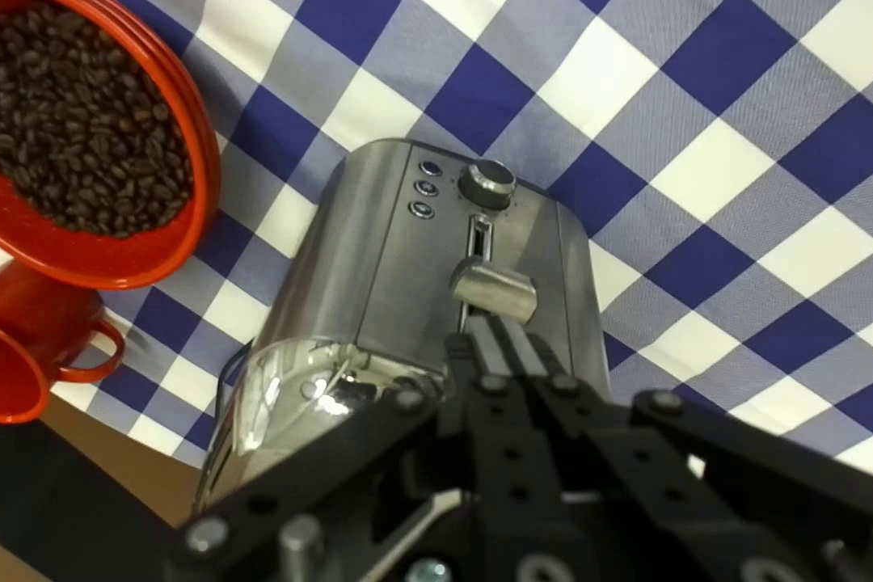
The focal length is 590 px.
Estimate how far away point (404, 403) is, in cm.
11.7
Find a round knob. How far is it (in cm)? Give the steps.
Pixel: (488, 185)
Edge pixels: (461, 174), (512, 192)
Size in pixels = sqrt((512 - 461)^2 + (192 - 174)^2) = 54 px
True size: about 2.6 cm
Depth = focal length * true size / size in pixels = 590 * 2.6 / 54 = 28.4 cm
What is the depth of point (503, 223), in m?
0.282
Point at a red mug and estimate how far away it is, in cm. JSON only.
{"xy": [34, 315], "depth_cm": 37.9}
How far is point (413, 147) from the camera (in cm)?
31.1
